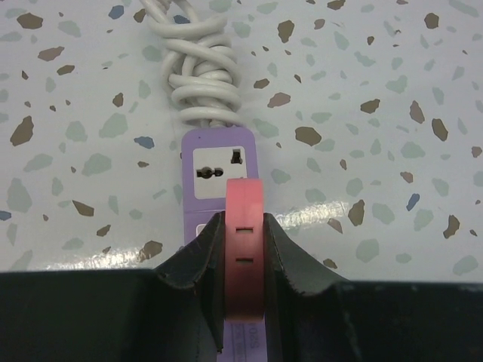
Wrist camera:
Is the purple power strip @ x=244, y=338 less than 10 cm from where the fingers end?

yes

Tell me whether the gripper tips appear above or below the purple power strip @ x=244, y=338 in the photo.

above

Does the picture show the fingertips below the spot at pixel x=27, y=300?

no

